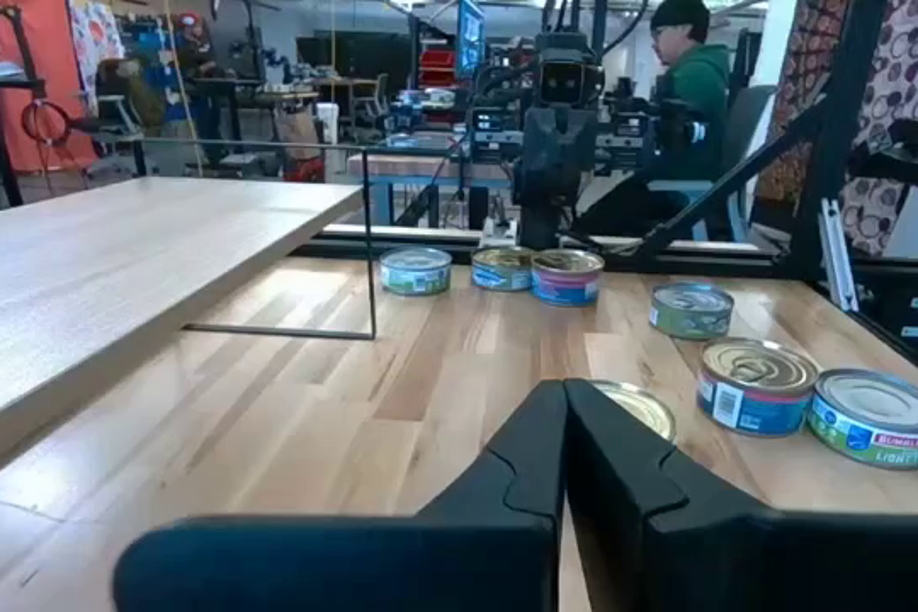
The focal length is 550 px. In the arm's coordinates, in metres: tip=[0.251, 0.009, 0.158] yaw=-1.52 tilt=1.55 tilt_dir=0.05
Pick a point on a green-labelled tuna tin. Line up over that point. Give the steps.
Green-labelled tuna tin: at (878, 419)
Going straight down, the gripper lands: below the image
Error right in the image ≈ 0.240 m
Error up in the image ≈ 0.228 m
Image right, in the arm's axes = (cos(yaw), sin(yaw)) = (cos(-1.52), sin(-1.52)) = (0.051, -0.999)
Image up, in the arm's axes = (-sin(yaw), cos(yaw)) = (0.999, 0.051)
Move = error right × image right + error up × image up = 0.240 × (0.051, -0.999) + 0.228 × (0.999, 0.051) = (0.240, -0.228) m
Goal = tip + move = (0.251, 0.009) + (0.240, -0.228) = (0.491, -0.219) m
Length of the move = √(0.240² + (-0.228)²) = 0.331 m
Lined up before the move (within 0.02 m)? 0.331 ≥ 0.02, so no
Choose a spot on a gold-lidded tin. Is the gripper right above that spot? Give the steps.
Gold-lidded tin: at (757, 376)
Going straight down, the gripper lands: below the image
Error right in the image ≈ 0.170 m
Error up in the image ≈ 0.268 m
Image right, in the arm's axes = (cos(yaw), sin(yaw)) = (cos(-1.52), sin(-1.52)) = (0.051, -0.999)
Image up, in the arm's axes = (-sin(yaw), cos(yaw)) = (0.999, 0.051)
Move = error right × image right + error up × image up = 0.170 × (0.051, -0.999) + 0.268 × (0.999, 0.051) = (0.276, -0.156) m
Goal = tip + move = (0.251, 0.009) + (0.276, -0.156) = (0.527, -0.147) m
Length of the move = √(0.276² + (-0.156)²) = 0.317 m
Lined up (within 0.02 m)? 0.317 ≥ 0.02, so no
